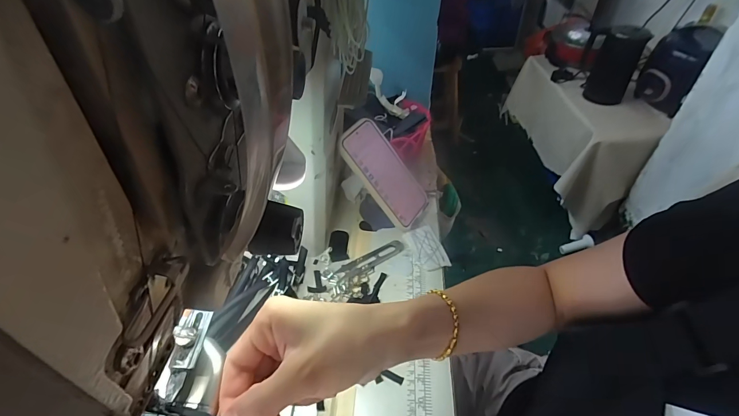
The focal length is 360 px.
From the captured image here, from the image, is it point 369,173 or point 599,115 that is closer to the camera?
point 369,173

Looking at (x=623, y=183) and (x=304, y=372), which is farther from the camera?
(x=623, y=183)

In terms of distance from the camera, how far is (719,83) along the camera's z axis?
92.3 centimetres

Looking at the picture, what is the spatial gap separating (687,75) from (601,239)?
2.099 ft

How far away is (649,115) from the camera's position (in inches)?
49.99

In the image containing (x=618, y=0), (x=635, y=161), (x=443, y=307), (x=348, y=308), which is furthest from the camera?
(x=618, y=0)

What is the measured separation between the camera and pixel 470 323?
0.904 feet

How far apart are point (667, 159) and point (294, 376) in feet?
4.45

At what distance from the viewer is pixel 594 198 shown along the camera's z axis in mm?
1341

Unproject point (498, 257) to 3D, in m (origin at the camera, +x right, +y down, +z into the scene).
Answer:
(0.524, 0.202, 1.461)

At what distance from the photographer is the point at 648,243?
0.27 metres

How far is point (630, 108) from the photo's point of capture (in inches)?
51.58

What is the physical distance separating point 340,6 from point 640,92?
4.839 feet

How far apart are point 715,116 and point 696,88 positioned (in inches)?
4.69

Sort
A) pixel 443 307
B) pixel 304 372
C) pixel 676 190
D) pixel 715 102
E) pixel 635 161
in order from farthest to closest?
pixel 635 161
pixel 676 190
pixel 715 102
pixel 443 307
pixel 304 372

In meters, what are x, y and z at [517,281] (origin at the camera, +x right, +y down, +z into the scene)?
(0.138, 0.068, 0.335)

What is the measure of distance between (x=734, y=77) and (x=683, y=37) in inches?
13.82

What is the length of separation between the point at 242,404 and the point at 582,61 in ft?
5.29

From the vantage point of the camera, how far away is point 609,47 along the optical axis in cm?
122.2

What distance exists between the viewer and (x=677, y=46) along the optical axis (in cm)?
113.5

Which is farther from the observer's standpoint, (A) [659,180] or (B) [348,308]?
(A) [659,180]

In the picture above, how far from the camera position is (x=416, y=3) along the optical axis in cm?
59.0

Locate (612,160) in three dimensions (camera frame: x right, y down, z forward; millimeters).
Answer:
(847, -165, 1252)
